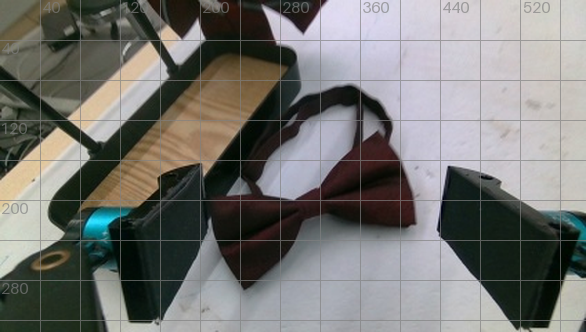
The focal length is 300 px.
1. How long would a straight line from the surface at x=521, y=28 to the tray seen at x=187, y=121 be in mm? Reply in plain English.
About 291 millimeters apart.
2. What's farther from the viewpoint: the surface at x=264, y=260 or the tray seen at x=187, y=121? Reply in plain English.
Looks like the tray seen at x=187, y=121.
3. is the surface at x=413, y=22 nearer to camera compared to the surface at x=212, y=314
no
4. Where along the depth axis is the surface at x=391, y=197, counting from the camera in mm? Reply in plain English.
Estimated at 178 millimeters.
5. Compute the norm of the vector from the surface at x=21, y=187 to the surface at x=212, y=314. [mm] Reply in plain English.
~254 millimeters
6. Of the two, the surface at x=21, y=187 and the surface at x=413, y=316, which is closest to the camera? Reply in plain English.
The surface at x=413, y=316 sits closer.
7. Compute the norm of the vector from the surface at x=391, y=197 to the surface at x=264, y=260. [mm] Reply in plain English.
It comes to 84 millimeters.
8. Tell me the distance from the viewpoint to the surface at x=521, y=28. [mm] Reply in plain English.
Looks like 249 millimeters.
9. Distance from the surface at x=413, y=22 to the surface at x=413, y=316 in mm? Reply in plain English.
Roughly 250 millimeters in a straight line.
